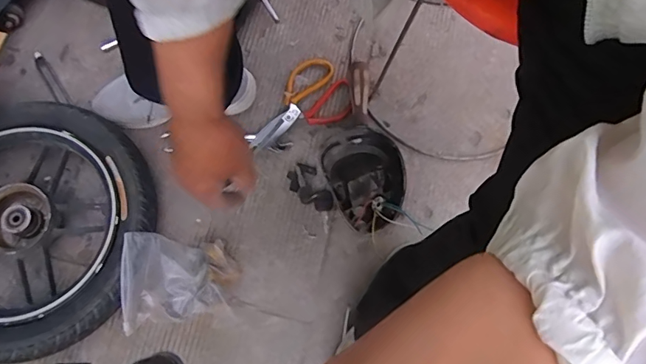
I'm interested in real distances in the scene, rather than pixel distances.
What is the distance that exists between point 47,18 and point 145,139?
284 millimetres

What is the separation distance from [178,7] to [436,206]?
530 millimetres

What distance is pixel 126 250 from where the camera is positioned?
56.9 centimetres

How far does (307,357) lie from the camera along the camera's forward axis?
0.632 meters

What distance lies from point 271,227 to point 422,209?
0.786ft

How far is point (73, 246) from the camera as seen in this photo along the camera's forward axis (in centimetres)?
62.9

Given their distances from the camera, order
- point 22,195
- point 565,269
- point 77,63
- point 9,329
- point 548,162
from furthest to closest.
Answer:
1. point 77,63
2. point 22,195
3. point 9,329
4. point 548,162
5. point 565,269

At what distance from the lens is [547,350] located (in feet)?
0.435

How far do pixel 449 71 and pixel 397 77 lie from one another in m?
0.095

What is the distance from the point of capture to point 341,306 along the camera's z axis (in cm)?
66.3

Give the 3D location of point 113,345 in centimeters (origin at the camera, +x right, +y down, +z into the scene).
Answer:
(-29.5, 22.9, 61.5)

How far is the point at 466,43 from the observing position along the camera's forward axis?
80.8 cm

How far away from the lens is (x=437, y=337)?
145 millimetres

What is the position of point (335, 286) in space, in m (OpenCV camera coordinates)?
(0.018, 0.154, 0.670)

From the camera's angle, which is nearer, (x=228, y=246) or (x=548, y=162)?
(x=548, y=162)

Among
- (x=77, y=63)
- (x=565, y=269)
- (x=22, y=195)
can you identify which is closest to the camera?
(x=565, y=269)

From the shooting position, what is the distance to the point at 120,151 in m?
0.617

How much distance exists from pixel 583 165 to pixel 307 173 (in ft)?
1.803

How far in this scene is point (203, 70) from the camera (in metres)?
0.334

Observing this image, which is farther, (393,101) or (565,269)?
(393,101)

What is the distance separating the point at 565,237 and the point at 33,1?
0.853 m

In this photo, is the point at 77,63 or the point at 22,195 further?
the point at 77,63

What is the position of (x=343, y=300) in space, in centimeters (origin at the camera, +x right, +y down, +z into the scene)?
(2.8, 17.3, 66.6)
